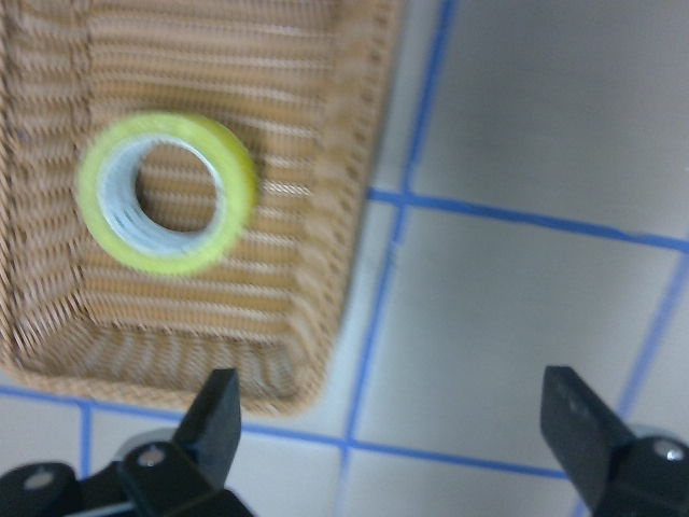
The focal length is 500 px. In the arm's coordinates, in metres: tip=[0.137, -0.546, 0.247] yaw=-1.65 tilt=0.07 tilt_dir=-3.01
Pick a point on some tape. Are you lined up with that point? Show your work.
Tape: pixel (152, 248)
Where the gripper would land: (369, 219)
Offset right in the picture ≈ -0.160 m
Offset up in the picture ≈ -0.010 m
Picture right, in the arm's axes = (cos(yaw), sin(yaw)) = (cos(-1.65), sin(-1.65)) = (-0.079, -0.997)
Picture up, in the arm's axes = (-sin(yaw), cos(yaw)) = (0.997, -0.079)
Move = offset right * picture right + offset up * picture up = -0.160 * (-0.079, -0.997) + (-0.010) * (0.997, -0.079) = (0.003, 0.160) m
Target = tip + move = (0.137, -0.546) + (0.003, 0.160) = (0.140, -0.386) m
Distance to move = sqrt(0.003^2 + 0.160^2) = 0.160 m
Lined up (within 0.02 m)? 0.160 >= 0.02, so no
